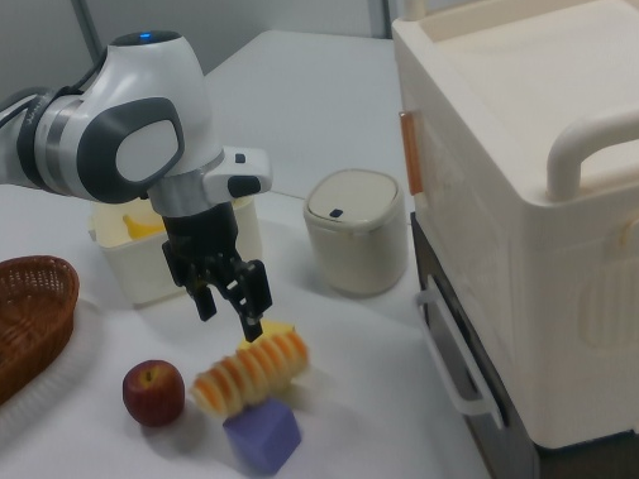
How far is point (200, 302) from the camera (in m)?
0.886
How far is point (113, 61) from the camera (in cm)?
69.5
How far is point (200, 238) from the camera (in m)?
0.781
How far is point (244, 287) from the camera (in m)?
0.789
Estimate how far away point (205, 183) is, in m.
0.749
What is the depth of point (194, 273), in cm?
83.7
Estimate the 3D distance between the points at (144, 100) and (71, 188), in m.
0.102
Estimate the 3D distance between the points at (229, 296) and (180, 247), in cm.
7.7
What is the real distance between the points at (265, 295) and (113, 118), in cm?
26.6
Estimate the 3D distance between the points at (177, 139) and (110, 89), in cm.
7.5
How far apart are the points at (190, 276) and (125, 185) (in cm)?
21.5
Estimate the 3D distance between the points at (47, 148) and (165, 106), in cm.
11.0
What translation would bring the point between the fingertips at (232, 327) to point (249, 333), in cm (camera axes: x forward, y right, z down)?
-3.9, 2.0, -0.2
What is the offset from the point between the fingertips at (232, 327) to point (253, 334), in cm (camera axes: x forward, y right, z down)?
-4.3, 2.4, -0.2
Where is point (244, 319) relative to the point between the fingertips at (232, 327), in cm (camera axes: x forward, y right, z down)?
-4.9, 1.4, -1.9
